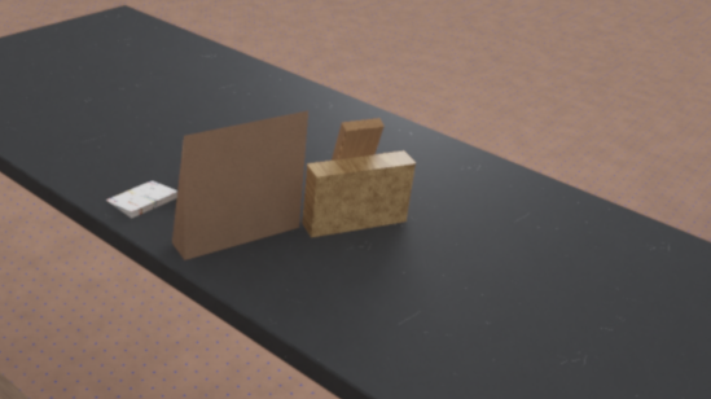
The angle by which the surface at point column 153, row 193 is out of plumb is 81 deg.
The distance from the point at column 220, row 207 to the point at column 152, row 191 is 16.2 cm.
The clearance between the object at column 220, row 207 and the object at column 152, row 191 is 7.4 cm.
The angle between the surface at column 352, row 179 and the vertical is 1 deg.
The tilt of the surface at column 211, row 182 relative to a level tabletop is 90 deg.
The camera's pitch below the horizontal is 32 deg.
